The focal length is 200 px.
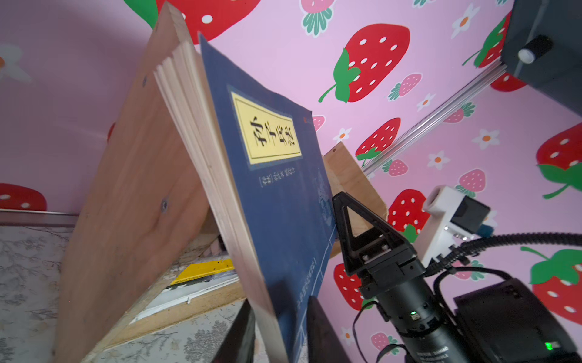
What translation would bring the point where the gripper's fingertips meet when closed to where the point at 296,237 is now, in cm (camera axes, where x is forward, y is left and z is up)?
(2.6, -0.9, 2.5)

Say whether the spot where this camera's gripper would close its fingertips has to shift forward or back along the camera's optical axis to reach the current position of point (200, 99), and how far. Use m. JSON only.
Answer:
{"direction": "back", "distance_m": 0.019}

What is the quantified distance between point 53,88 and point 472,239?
557 mm

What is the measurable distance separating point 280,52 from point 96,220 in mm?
372

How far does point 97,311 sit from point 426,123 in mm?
948

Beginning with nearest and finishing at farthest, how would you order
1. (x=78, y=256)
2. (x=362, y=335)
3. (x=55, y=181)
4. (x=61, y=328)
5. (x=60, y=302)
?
(x=78, y=256) → (x=61, y=328) → (x=60, y=302) → (x=55, y=181) → (x=362, y=335)

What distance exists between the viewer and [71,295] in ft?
0.98

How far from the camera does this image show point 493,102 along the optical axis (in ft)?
2.11

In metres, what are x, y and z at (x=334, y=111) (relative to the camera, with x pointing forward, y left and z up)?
(0.541, -0.138, 0.198)

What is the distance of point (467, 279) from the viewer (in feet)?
2.03

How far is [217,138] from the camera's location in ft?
0.25

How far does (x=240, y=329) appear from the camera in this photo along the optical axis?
7.2 cm

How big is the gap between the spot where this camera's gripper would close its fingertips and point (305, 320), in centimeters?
1.9

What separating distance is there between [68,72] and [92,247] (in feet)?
0.76

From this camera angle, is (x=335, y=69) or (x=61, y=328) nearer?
(x=61, y=328)

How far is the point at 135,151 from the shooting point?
181 millimetres

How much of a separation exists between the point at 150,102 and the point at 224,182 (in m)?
0.14

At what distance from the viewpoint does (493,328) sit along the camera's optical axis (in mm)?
177

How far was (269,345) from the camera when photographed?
0.270ft

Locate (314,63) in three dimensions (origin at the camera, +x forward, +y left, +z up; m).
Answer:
(0.414, -0.065, 0.243)

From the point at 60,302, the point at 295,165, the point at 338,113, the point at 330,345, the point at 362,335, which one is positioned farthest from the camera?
the point at 362,335

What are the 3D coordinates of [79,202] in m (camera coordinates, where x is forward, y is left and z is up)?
(0.444, 0.444, -0.022)

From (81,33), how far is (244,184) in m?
0.35

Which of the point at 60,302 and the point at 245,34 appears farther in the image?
the point at 60,302

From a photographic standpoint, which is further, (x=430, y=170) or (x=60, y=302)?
(x=430, y=170)

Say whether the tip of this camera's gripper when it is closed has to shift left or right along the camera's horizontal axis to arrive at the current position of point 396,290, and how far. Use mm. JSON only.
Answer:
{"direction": "right", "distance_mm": 120}

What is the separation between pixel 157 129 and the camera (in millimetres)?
154
